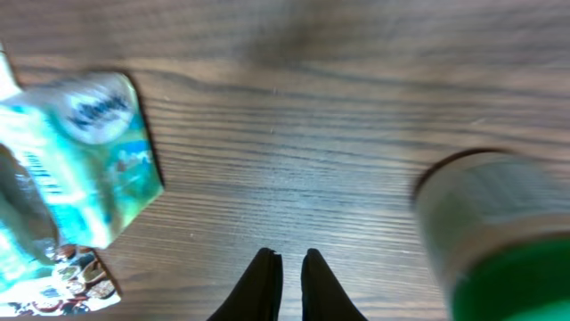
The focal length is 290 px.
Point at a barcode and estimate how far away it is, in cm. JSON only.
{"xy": [46, 182], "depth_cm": 12.3}
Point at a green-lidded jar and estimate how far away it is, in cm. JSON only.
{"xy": [492, 205], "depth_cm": 11.3}
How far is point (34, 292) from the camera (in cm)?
21.1
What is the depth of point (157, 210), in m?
0.20
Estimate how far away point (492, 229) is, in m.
0.10
